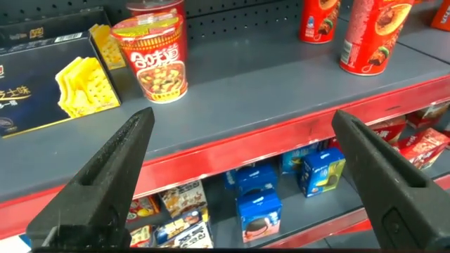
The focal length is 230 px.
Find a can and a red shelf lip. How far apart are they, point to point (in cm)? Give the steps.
Can: pixel (378, 16), depth ≈ 30.7 cm
Red shelf lip: pixel (194, 164), depth ≈ 28.1 cm
Difference in the image plane ≈ 31.0 cm
Depth difference = 30.7 − 28.1 = 2.6 cm
Straight-line distance = √(difference in the image plane² + depth difference²) = √(31.0² + 2.6²) = 31.1 cm
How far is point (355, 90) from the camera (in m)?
0.337
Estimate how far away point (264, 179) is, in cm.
56.5
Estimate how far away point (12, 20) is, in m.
0.373
